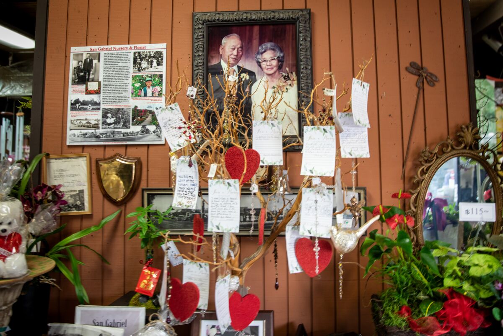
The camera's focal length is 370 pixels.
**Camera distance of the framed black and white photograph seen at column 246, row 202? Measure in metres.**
The framed black and white photograph seen at column 246, row 202 sits about 1.547m away.

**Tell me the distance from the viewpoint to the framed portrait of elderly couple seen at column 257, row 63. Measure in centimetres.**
Approximately 159.1cm.

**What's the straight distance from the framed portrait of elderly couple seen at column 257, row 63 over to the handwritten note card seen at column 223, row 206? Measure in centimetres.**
The distance is about 73.4cm.

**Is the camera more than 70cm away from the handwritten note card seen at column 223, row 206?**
Yes.

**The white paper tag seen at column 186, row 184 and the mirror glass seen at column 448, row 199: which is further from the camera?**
The mirror glass, it's more distant.

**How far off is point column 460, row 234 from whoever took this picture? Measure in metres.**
It's roughly 1.525m from the lens.

